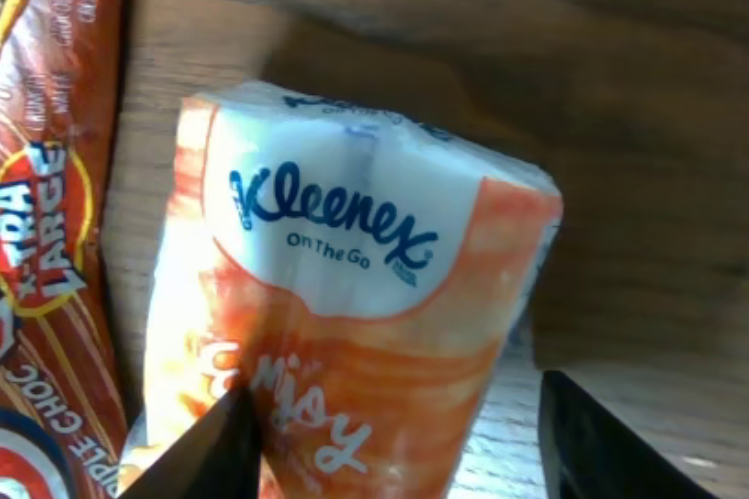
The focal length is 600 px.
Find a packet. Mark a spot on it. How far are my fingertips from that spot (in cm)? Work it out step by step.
Where the fingertips would meet: pixel (382, 434), depth ≈ 9.5 cm
Packet: pixel (358, 230), depth ≈ 7.3 cm
Forward = object depth - fingertip depth = 7.3 - 9.5 = -2.2 cm
Right of the fingertips ≈ -0.3 cm
Down from the fingertips ≈ -3.3 cm
Total distance = √(forward² + right² + down²) = √((-2.2)² + (-0.3)² + (-3.3)²) = 4.0 cm
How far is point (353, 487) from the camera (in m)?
0.08
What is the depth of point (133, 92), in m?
0.11
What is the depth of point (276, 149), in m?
0.07
